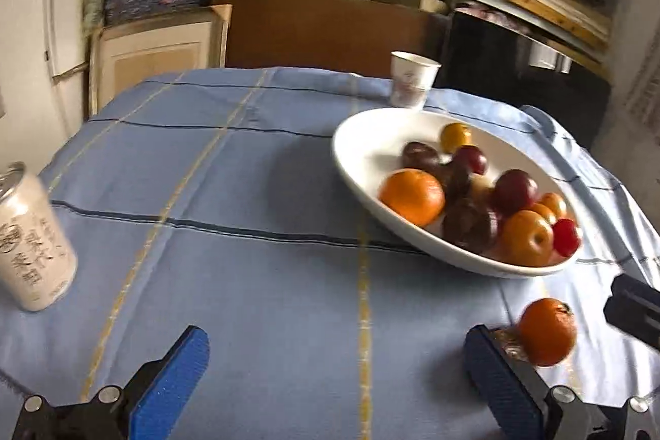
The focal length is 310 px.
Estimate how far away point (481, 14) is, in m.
0.98
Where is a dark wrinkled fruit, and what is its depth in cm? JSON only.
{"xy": [469, 227], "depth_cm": 20.4}
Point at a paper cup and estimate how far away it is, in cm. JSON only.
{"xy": [412, 73], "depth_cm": 40.0}
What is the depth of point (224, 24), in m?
0.93
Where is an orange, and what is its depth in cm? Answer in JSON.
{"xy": [412, 192], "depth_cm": 20.7}
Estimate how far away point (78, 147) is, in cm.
26.6
